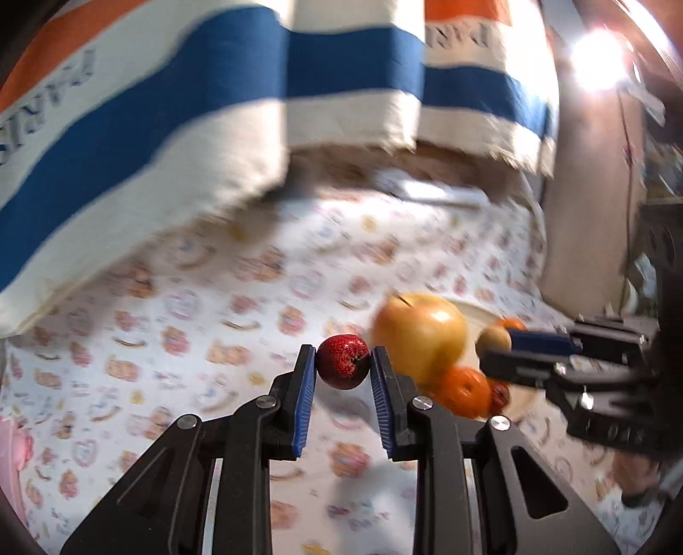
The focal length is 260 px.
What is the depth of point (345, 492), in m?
0.143
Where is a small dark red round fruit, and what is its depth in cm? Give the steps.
Location: (342, 357)
Endpoints: (342, 334), (342, 389)
Span in pixels = 389 - 334 = 55 px
True span ≈ 2.6 cm
Distance = focal length · true span / span in pixels = 260 · 2.6 / 55 = 12.3 cm
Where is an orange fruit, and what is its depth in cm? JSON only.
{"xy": [463, 390], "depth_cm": 17.8}
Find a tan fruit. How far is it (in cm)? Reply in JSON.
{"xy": [423, 330], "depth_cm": 19.4}
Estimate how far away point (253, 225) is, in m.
0.223
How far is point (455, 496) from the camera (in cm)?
4.0
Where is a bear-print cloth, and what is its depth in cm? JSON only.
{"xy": [193, 324], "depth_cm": 23.6}
